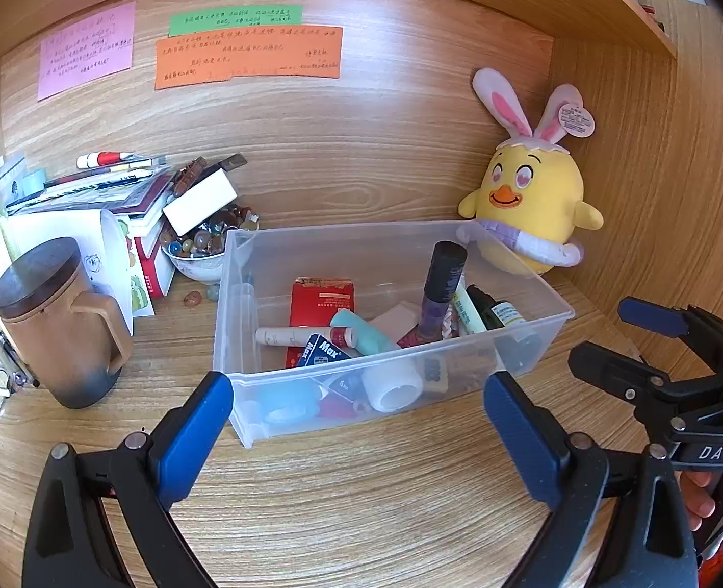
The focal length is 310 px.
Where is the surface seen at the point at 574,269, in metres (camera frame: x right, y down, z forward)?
(0.311, -0.033, 0.380)

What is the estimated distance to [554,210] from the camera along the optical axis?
0.975ft

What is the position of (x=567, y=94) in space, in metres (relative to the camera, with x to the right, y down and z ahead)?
(0.285, -0.272, 0.294)

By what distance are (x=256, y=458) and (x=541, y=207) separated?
363 millimetres

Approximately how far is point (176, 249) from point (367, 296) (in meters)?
0.202

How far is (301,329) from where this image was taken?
0.773 ft

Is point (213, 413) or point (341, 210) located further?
point (341, 210)

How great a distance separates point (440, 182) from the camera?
413 millimetres

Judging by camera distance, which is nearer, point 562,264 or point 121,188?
point 121,188

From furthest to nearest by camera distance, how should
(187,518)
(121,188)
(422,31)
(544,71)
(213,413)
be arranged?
(544,71) → (422,31) → (121,188) → (187,518) → (213,413)

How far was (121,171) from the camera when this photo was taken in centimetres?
20.6

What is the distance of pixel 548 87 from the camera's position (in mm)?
342

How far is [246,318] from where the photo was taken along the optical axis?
0.863ft

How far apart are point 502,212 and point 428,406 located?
0.793 ft

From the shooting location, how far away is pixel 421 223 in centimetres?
30.8

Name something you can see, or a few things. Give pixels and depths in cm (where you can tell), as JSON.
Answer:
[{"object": "clear plastic bin", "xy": [308, 406]}, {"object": "brown mug", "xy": [61, 324]}, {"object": "red box", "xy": [322, 299], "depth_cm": 27.0}, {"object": "bench", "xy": [359, 508], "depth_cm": 16.0}]

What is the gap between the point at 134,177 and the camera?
20.8 cm

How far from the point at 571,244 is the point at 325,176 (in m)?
0.311
